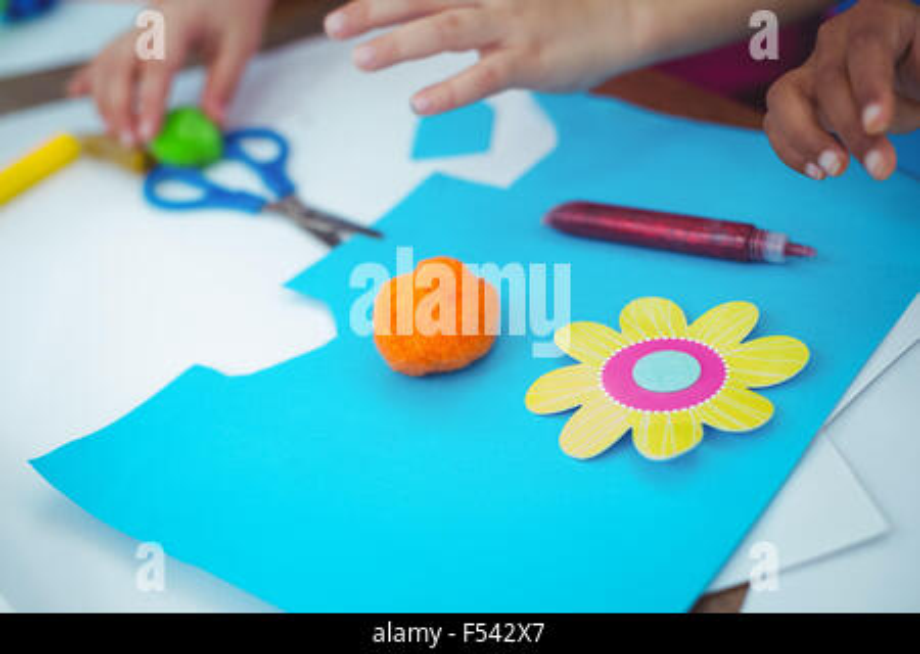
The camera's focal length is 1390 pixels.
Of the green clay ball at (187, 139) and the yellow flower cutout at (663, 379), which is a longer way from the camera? The green clay ball is further away.
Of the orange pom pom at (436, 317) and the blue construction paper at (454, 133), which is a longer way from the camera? The blue construction paper is further away.
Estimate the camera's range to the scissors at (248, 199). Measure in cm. 63 cm from the camera.
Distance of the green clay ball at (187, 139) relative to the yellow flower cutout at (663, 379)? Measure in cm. Best guess: 28 cm.
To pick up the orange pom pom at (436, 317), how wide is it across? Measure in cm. It's about 5 cm across.
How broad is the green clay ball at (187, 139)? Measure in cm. I'd say 3 cm.
